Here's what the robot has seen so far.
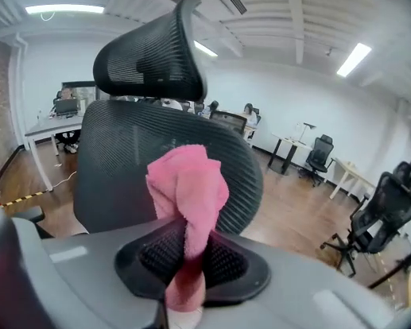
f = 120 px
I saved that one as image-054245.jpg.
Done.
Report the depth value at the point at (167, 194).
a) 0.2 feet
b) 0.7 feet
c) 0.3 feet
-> c
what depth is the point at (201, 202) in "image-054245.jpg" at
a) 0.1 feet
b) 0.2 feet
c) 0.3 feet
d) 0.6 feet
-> c
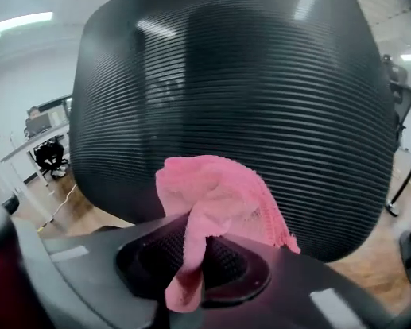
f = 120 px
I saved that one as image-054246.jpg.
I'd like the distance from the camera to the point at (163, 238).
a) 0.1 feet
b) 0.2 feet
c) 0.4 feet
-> b
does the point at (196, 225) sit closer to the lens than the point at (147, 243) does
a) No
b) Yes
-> a
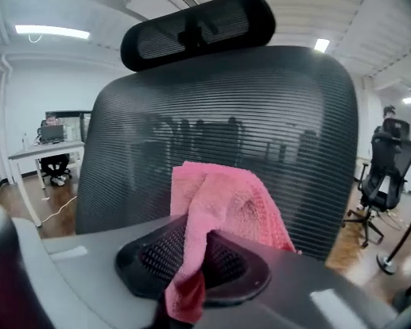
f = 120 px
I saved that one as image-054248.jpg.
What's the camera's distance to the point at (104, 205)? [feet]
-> 0.6 feet
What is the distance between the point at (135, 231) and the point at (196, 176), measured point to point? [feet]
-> 0.2 feet
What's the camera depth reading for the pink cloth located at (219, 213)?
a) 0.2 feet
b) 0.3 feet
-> b
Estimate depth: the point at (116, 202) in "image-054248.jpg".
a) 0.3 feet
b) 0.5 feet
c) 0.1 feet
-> b
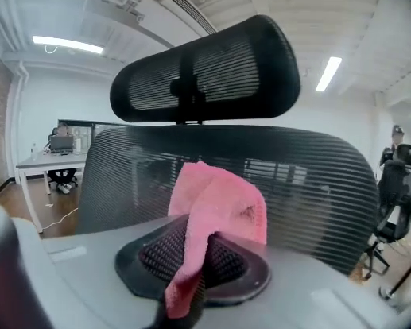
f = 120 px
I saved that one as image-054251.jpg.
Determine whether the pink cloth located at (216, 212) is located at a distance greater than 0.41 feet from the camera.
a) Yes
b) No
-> b
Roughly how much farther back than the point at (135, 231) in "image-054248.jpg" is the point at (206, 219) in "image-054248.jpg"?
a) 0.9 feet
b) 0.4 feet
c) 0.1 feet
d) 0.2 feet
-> c
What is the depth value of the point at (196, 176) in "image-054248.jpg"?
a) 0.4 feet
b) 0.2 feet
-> a
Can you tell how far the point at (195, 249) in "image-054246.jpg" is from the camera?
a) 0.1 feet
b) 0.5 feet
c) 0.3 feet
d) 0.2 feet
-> c
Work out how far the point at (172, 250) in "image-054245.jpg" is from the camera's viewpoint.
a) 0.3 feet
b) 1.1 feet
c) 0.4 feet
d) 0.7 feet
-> a
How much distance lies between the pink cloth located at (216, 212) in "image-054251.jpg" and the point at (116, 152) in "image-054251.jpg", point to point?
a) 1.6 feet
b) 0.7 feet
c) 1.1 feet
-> b
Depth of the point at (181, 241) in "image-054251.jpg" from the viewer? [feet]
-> 0.3 feet
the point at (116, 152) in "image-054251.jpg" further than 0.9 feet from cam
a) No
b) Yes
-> a
